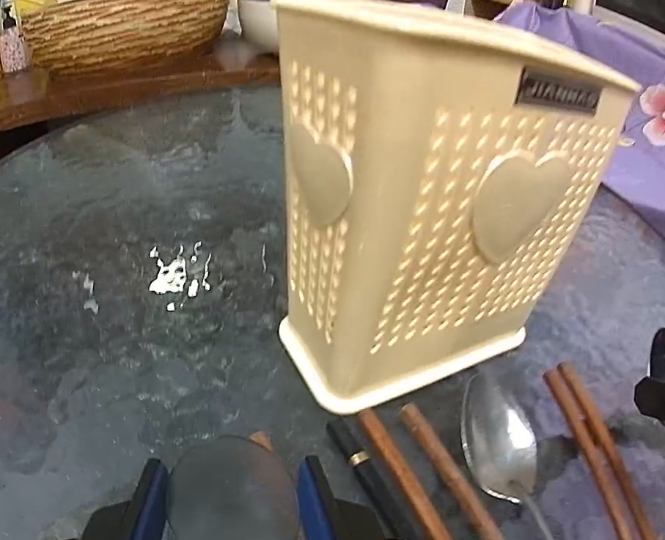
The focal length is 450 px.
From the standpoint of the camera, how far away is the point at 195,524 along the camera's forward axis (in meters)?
0.104

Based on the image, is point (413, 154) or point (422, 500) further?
point (422, 500)

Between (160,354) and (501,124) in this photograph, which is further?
(160,354)

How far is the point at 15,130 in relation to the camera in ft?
2.063

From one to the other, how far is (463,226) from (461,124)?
0.040 m

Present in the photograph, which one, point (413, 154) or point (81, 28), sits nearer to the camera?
point (413, 154)

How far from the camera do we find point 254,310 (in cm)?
23.8

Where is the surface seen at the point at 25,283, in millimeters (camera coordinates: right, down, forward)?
(-191, 2, 235)

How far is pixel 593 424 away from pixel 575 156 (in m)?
0.135

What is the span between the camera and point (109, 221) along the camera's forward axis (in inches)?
11.64

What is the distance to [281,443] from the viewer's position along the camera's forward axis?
0.176 metres

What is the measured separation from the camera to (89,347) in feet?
0.664

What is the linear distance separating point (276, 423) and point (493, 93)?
0.501ft

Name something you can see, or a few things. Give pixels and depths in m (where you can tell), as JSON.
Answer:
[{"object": "translucent grey spoon", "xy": [237, 518], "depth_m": 0.104}, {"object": "glass table", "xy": [31, 313]}]

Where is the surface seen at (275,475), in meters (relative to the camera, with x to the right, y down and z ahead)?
(-0.014, 0.057, 0.114)

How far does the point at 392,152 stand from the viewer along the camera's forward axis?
0.117 meters

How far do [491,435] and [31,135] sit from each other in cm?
83.4

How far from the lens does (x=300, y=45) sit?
12.8 cm
